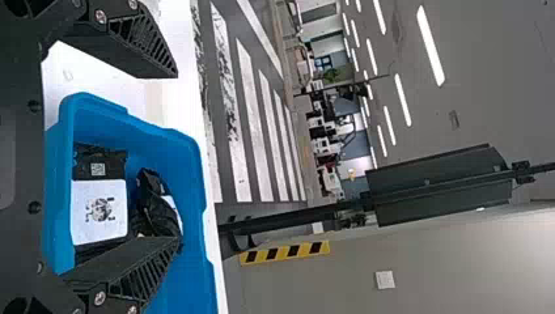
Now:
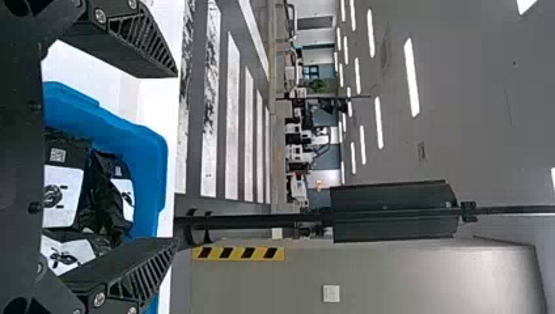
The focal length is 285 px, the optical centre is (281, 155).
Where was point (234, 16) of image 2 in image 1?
[239, 21]
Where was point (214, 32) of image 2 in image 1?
[222, 41]
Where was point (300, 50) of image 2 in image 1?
[309, 43]
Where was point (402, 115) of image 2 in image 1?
[426, 86]
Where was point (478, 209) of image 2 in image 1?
[533, 168]
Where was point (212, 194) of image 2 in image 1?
[248, 199]
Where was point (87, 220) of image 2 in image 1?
[139, 227]
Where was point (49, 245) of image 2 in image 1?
hidden
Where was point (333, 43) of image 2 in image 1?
[340, 30]
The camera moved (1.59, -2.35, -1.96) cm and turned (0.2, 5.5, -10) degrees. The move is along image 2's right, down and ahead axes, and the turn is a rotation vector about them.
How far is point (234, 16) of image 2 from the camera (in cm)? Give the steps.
In image 1: (239, 21)
Lens distortion: small
Corrected for the turn = (239, 21) rotated by (-0.2, -5.5, 10) degrees = (235, 12)
Parallax in y = 12 − 16 = -4 px, too small to triangulate
Estimated depth ≈ 417.0 cm
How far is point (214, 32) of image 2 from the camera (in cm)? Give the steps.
In image 1: (222, 41)
Lens distortion: small
Corrected for the turn = (222, 41) rotated by (-0.2, -5.5, 10) degrees = (214, 29)
Parallax in y = 29 − 32 = -3 px, too small to triangulate
Estimated depth ≈ 322.6 cm
